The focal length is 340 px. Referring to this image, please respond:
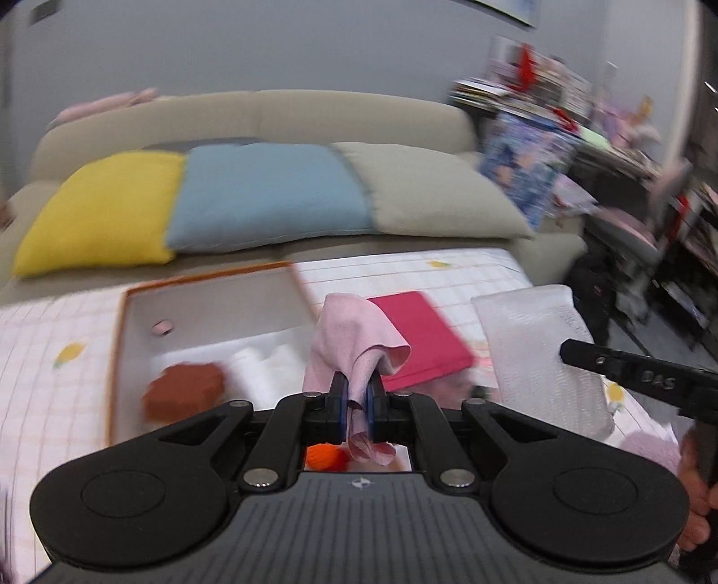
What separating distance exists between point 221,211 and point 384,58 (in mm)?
1154

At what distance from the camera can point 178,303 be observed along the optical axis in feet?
1.171

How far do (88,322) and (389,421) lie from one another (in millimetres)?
545

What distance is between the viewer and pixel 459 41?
3.945ft

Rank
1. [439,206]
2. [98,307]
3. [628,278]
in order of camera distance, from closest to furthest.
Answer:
[98,307] → [439,206] → [628,278]

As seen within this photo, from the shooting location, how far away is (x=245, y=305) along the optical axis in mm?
401

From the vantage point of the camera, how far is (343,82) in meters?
1.217

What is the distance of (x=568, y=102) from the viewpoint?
129.1 centimetres

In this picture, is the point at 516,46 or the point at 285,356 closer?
the point at 285,356

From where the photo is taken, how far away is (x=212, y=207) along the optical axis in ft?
1.842

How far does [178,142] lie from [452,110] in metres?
1.152

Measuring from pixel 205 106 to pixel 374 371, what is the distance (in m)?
1.251

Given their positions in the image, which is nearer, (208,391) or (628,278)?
(208,391)

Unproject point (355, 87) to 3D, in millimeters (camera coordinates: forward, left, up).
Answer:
(1244, 16, 920)

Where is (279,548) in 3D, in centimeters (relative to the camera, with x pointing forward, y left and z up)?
(4.1, 1.3, -3.9)

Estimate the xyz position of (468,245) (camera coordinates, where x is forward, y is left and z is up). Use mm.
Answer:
(751, -256, 126)

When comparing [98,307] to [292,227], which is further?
[292,227]

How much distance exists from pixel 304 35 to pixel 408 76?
20.01 inches

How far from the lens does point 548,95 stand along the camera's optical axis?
128.3 cm

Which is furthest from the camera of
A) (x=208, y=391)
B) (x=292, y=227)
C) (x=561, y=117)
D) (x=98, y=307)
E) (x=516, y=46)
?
(x=516, y=46)

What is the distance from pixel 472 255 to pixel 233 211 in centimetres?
50.0

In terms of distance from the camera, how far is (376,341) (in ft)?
0.455

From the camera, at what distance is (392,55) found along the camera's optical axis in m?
1.189
